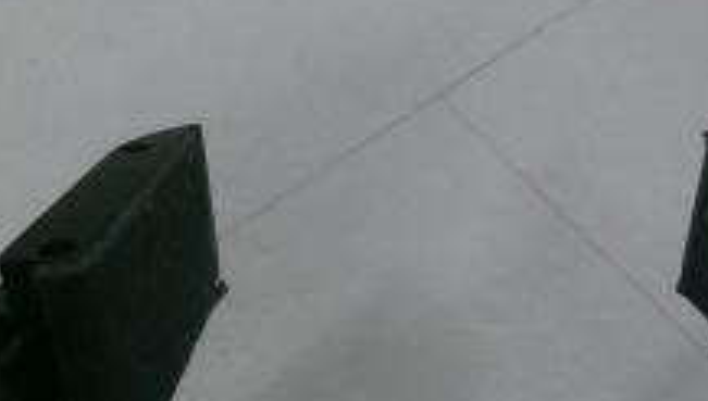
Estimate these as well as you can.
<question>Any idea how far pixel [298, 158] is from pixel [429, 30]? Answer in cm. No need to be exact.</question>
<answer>roughly 5 centimeters</answer>
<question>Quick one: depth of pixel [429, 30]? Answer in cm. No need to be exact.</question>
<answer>About 18 centimeters.</answer>
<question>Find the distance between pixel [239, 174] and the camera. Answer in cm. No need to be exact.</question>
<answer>16 centimeters from the camera.</answer>
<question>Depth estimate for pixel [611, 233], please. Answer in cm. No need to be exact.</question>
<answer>Approximately 14 centimeters.</answer>
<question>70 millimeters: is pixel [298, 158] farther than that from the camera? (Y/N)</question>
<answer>Y</answer>
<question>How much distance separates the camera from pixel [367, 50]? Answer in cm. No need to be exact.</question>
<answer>It's 17 centimeters away.</answer>
